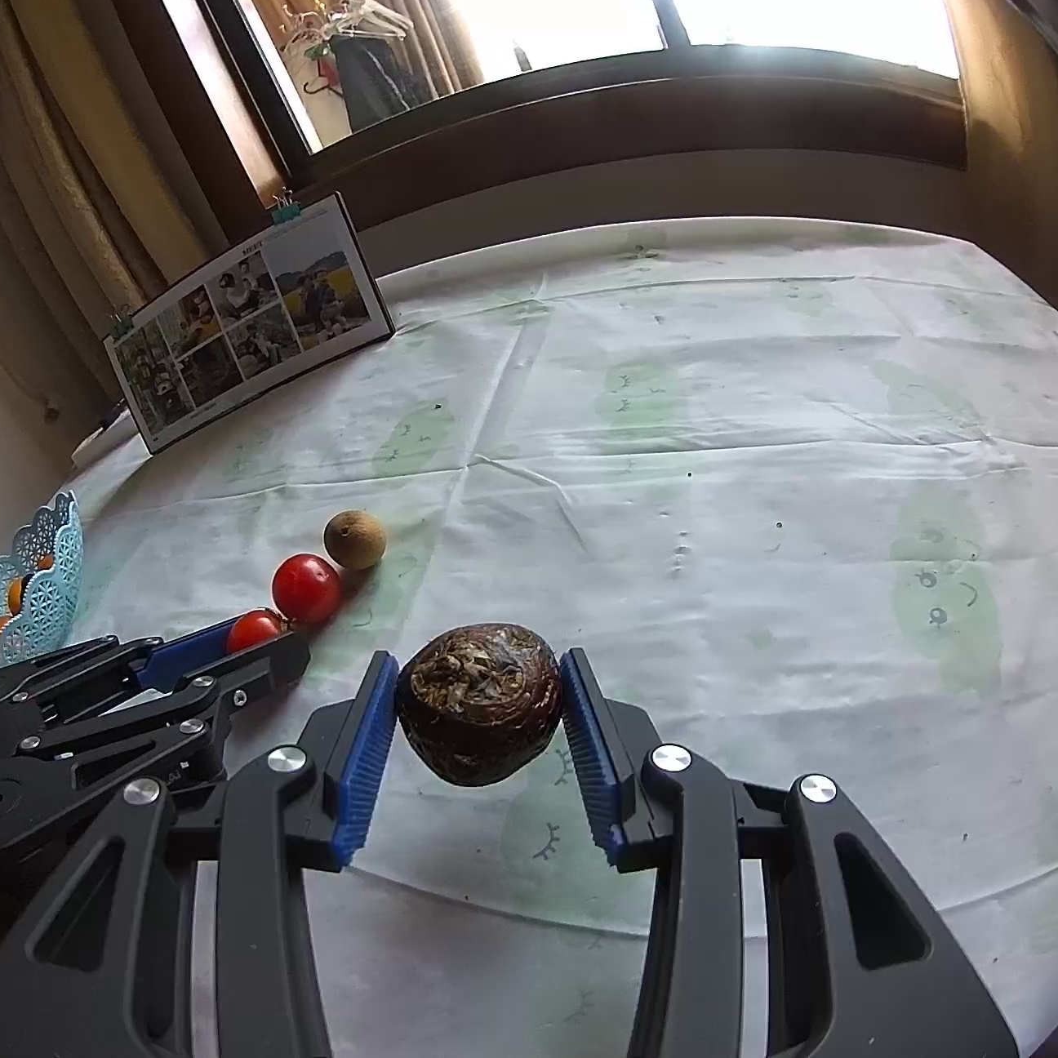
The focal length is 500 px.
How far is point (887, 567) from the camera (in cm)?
12.5
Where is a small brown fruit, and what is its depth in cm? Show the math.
Pixel: (353, 536)
Opposite edges: (354, 510), (354, 570)
Apparent size = 570 - 510 = 60 px
Physical size ≈ 2.5 cm
Depth = focal length * physical size / apparent size = 500 * 2.5 / 60 = 20.8 cm
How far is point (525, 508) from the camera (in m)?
0.203
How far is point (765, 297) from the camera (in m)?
0.261
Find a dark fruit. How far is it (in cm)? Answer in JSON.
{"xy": [481, 691], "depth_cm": 10.4}
